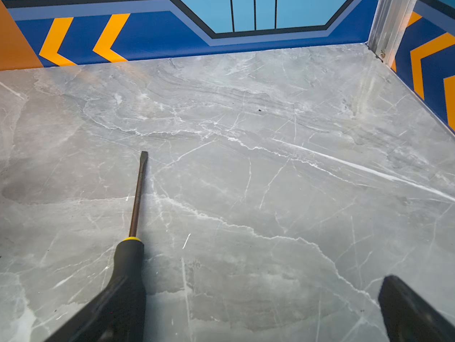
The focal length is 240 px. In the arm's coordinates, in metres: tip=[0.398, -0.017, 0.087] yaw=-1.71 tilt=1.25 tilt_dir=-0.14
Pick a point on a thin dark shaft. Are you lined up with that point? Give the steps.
Thin dark shaft: at (144, 153)
Spot straight below the gripper: (261, 333)
Error right in the image ≈ -0.118 m
Error up in the image ≈ 0.143 m
Image right, in the arm's axes = (cos(yaw), sin(yaw)) = (cos(-1.71), sin(-1.71)) = (-0.139, -0.990)
Image up, in the arm's axes = (-sin(yaw), cos(yaw)) = (0.990, -0.139)
Move = error right · image right + error up · image up = -0.118 · (-0.139, -0.990) + 0.143 · (0.990, -0.139) = (0.158, 0.097) m
Goal = tip + move = (0.398, -0.017) + (0.158, 0.097) = (0.556, 0.080) m
Distance to move = √(0.158² + 0.097²) = 0.185 m
Lined up (within 0.02 m)? 0.185 ≥ 0.02, so no
